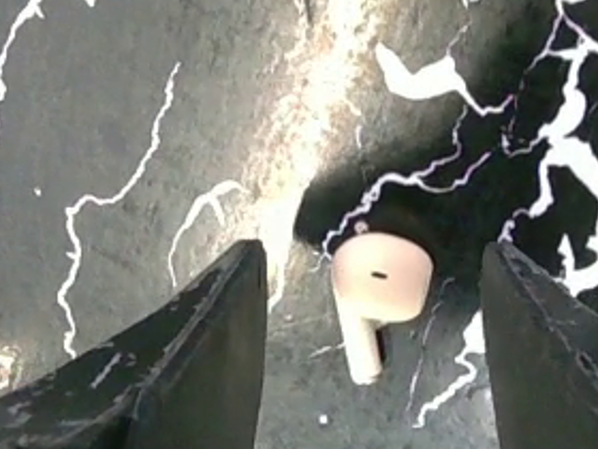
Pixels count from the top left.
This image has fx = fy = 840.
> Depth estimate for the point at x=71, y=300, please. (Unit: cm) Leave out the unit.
18.7
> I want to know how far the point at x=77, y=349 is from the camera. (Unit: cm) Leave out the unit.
19.1
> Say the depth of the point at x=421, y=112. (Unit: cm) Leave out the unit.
14.7
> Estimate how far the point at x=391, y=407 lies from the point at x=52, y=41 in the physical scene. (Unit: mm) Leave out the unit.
99
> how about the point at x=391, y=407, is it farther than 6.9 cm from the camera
yes
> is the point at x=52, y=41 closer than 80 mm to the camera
no
